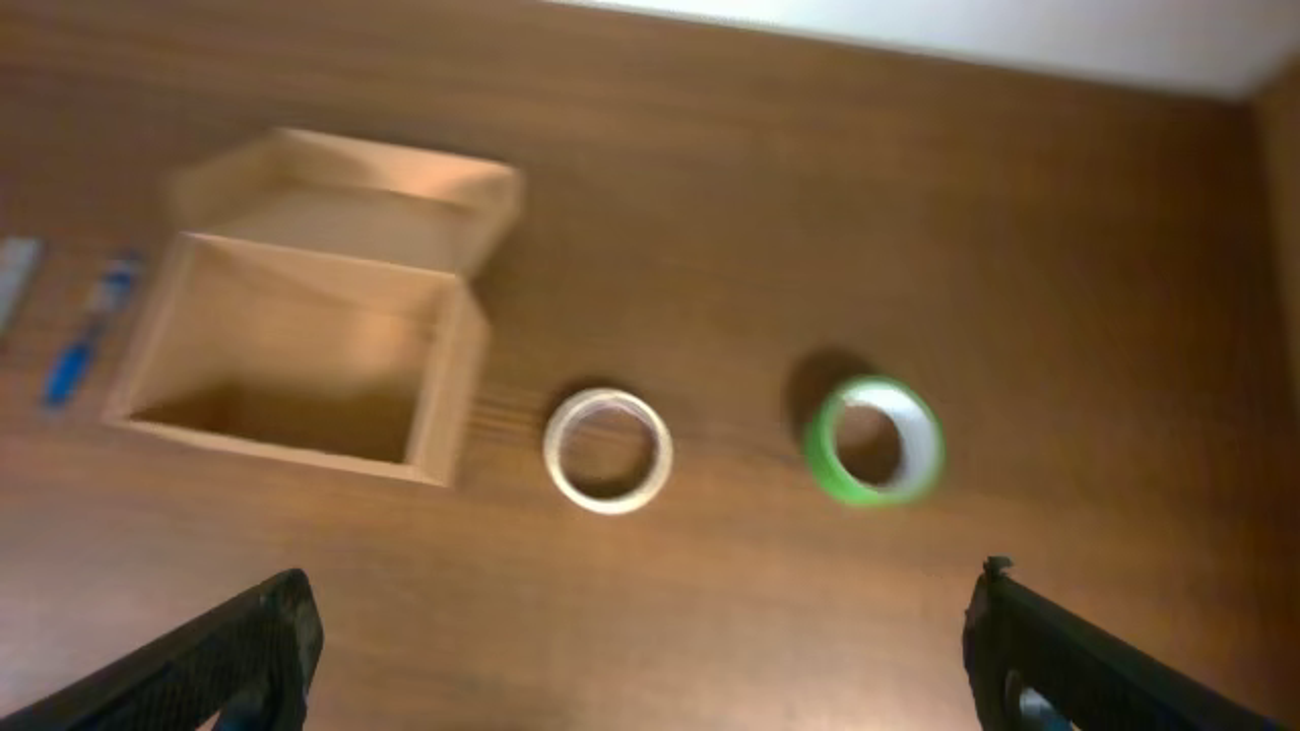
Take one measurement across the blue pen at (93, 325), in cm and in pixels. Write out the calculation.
Actual size: about 13.4 cm
Opposite edges: (53, 406), (131, 253)
Apparent size = sqrt((131 - 53)^2 + (406 - 253)^2) = 172 px
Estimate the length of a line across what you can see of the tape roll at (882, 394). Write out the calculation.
Actual size: about 9.3 cm
Opposite edges: (874, 378), (874, 504)
Apparent size = 504 - 378 = 126 px
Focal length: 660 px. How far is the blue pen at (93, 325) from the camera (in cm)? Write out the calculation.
Depth = focal length * actual size / apparent size = 660 * 13.4 / 172 = 51.4 cm
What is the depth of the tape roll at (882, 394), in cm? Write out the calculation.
Depth = focal length * actual size / apparent size = 660 * 9.3 / 126 = 48.7 cm
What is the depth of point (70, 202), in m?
0.55
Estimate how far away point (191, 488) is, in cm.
49.3
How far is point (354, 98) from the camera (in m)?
0.59
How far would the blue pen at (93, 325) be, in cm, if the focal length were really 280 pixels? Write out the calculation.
Depth = focal length * actual size / apparent size = 280 * 13.4 / 172 = 21.8 cm
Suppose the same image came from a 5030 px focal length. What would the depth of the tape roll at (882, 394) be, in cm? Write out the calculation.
Depth = focal length * actual size / apparent size = 5030 * 9.3 / 126 = 371.3 cm
